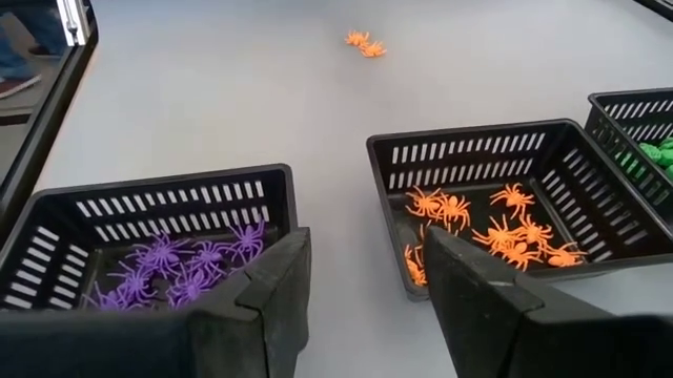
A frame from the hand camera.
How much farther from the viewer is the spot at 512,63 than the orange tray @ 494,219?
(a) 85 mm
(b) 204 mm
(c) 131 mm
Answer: c
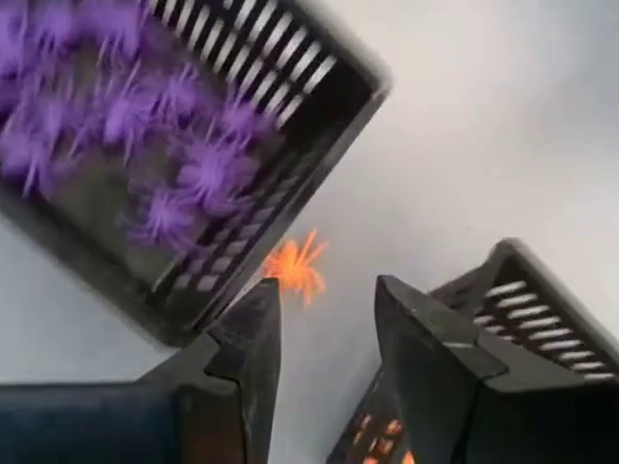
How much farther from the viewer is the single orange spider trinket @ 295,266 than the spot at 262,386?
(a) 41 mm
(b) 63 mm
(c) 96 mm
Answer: c
